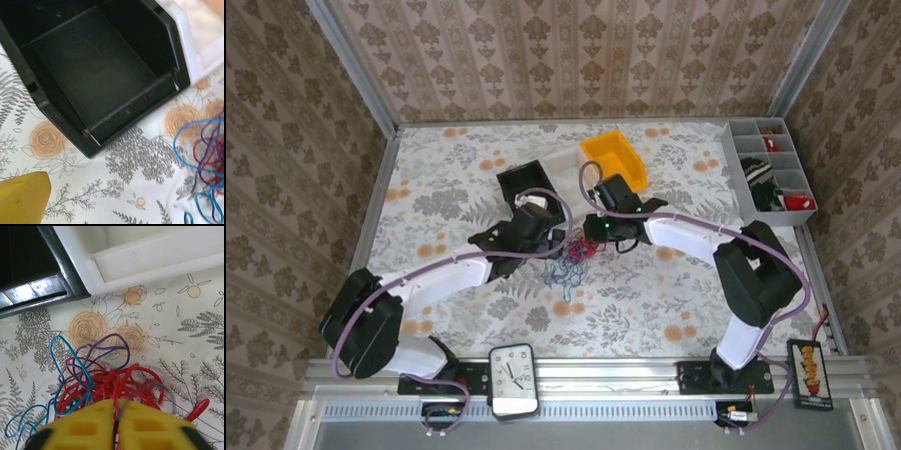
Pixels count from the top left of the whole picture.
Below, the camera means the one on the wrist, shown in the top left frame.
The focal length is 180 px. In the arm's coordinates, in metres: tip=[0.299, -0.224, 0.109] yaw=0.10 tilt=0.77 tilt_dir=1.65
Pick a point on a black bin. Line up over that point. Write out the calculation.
Black bin: pixel (87, 70)
Spot straight below the gripper: (137, 176)
Gap right in the image ≈ -0.056 m
Gap up in the image ≈ 0.118 m
Image right, in the arm's axes = (cos(yaw), sin(yaw)) = (cos(0.10), sin(0.10)) = (0.995, 0.100)
Image up, in the arm's axes = (-sin(yaw), cos(yaw)) = (-0.100, 0.995)
Move = gap right × image right + gap up × image up = -0.056 × (0.995, 0.100) + 0.118 × (-0.100, 0.995) = (-0.068, 0.112) m
New position = tip + move = (0.299, -0.224) + (-0.068, 0.112) = (0.231, -0.112) m
Length of the move = √((-0.068)² + 0.112²) = 0.131 m
Already lined up (within 0.02 m)? 0.131 ≥ 0.02, so no
